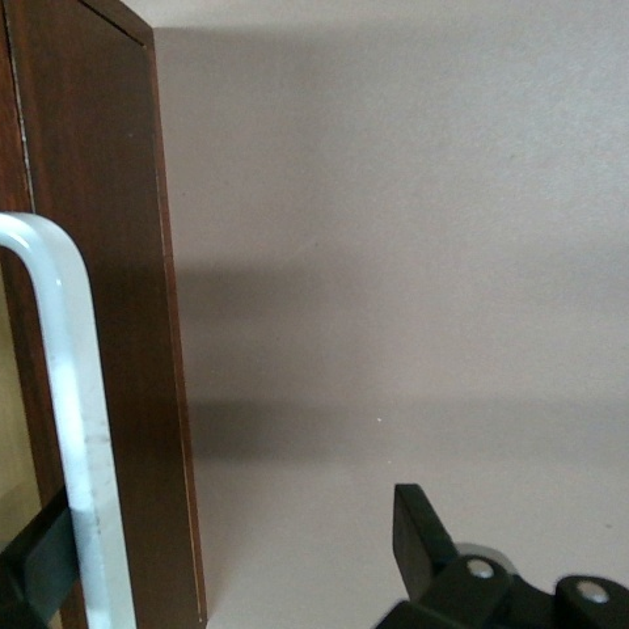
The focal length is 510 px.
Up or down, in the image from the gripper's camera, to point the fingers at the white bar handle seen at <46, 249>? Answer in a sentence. To be aimed dead at the white bar handle seen at <46, 249>, I should move in my camera view up.
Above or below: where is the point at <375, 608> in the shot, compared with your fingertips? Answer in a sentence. The point at <375, 608> appears below the fingertips in the shot.
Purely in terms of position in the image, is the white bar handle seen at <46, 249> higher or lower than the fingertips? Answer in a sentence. The white bar handle seen at <46, 249> is higher in the image.
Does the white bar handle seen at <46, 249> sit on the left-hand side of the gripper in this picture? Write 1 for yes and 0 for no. 1
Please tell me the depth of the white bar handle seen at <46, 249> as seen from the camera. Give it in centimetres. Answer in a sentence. The camera sees the white bar handle seen at <46, 249> at a depth of 11.9 cm.
